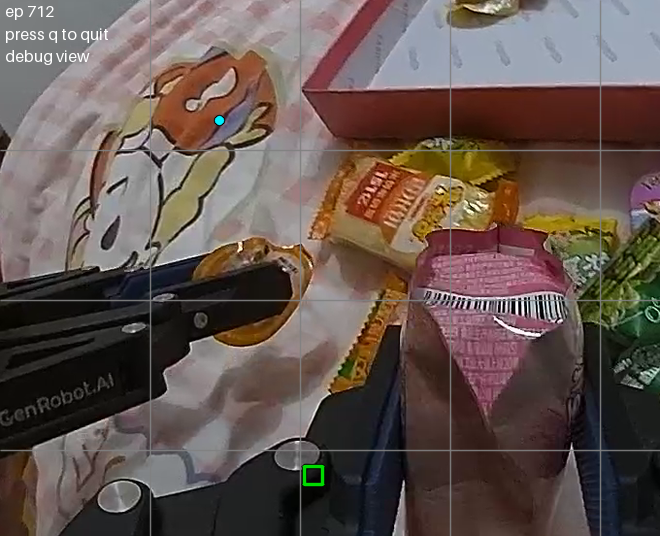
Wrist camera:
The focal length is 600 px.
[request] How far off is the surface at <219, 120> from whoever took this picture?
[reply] Approximately 38.2 centimeters.
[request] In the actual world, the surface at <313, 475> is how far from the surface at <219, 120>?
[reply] Approximately 33.4 centimeters.
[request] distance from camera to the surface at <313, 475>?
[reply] Approximately 7.9 centimeters.
